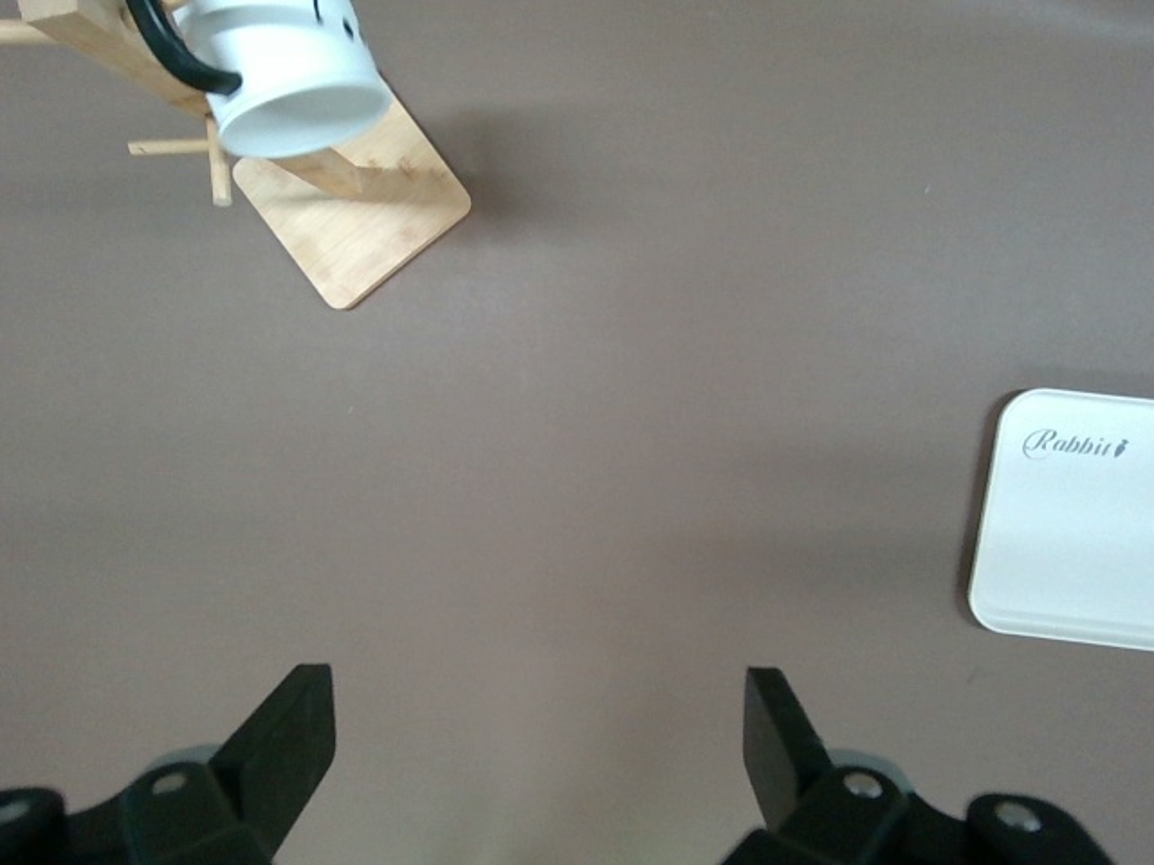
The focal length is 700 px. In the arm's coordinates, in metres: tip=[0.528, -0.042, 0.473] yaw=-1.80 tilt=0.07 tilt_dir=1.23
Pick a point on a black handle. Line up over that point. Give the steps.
Black handle: pixel (166, 45)
Going straight down, the gripper lands at: (606, 465)
Error right in the picture ~ -0.179 m
Error up in the picture ~ 0.225 m
Picture right, in the arm's axes = (cos(yaw), sin(yaw)) = (cos(-1.80), sin(-1.80)) = (-0.227, -0.974)
Picture up, in the arm's axes = (-sin(yaw), cos(yaw)) = (0.974, -0.227)
Move = error right * picture right + error up * picture up = -0.179 * (-0.227, -0.974) + 0.225 * (0.974, -0.227) = (0.260, 0.123) m
Goal = tip + move = (0.528, -0.042) + (0.260, 0.123) = (0.788, 0.081) m
Length of the move = sqrt(0.260**2 + 0.123**2) = 0.288 m
Already lined up (within 0.02 m)? 0.288 >= 0.02, so no
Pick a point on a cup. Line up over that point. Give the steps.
Cup: pixel (285, 72)
Going straight down, the gripper lands at: (606, 465)
Error right in the picture ~ -0.138 m
Error up in the picture ~ 0.223 m
Picture right, in the arm's axes = (cos(yaw), sin(yaw)) = (cos(-1.80), sin(-1.80)) = (-0.227, -0.974)
Picture up, in the arm's axes = (-sin(yaw), cos(yaw)) = (0.974, -0.227)
Move = error right * picture right + error up * picture up = -0.138 * (-0.227, -0.974) + 0.223 * (0.974, -0.227) = (0.249, 0.084) m
Goal = tip + move = (0.528, -0.042) + (0.249, 0.084) = (0.777, 0.042) m
Length of the move = sqrt(0.249**2 + 0.084**2) = 0.263 m
Already lined up (within 0.02 m)? 0.263 >= 0.02, so no
